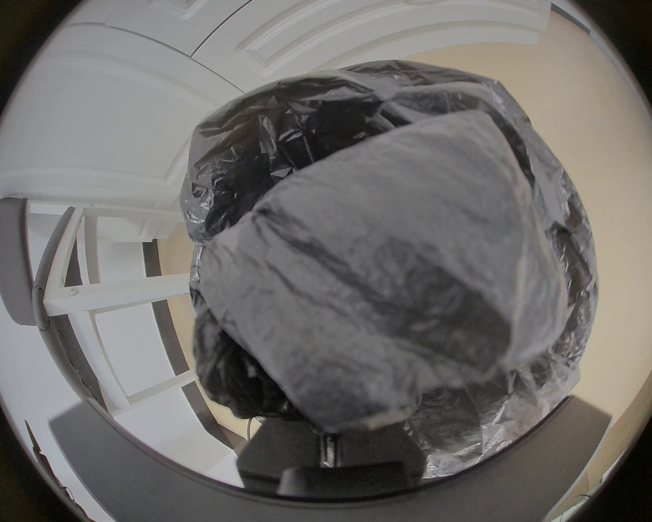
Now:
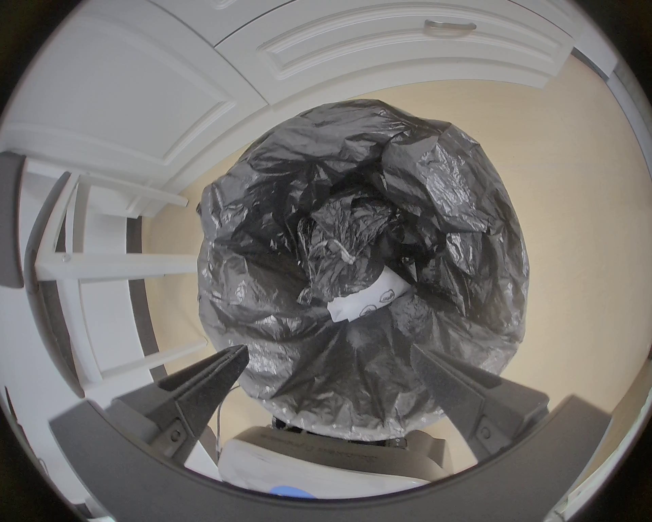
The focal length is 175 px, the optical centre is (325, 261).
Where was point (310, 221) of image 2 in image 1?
moved
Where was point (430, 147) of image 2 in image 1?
moved
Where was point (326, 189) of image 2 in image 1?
moved
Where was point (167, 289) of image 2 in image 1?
[189, 306]
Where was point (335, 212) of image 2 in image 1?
moved
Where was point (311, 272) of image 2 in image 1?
moved
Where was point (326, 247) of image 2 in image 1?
moved
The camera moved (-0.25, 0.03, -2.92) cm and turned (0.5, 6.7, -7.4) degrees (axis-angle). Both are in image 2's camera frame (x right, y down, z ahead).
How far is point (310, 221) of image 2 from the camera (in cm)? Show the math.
Match in image 1: it moved, so can't triangulate
Estimated depth ~ 15.4 cm
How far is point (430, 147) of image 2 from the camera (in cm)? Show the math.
Match in image 1: it moved, so can't triangulate
Estimated depth ~ 7.3 cm
